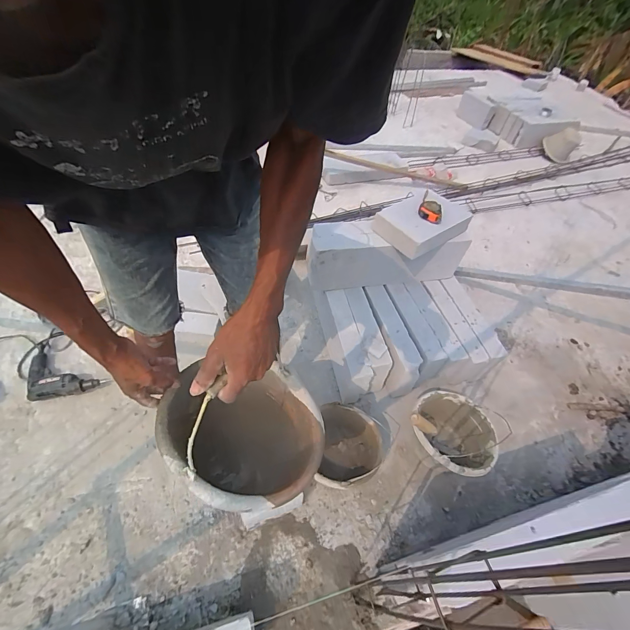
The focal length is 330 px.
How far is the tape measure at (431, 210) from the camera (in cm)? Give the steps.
Edges: (431, 200), (431, 223)
True span: about 8.1 cm
Apparent span = 223 - 200 = 23 px
Depth = focal length * true span / apparent span = 330 * 8.1 / 23 = 116.2 cm
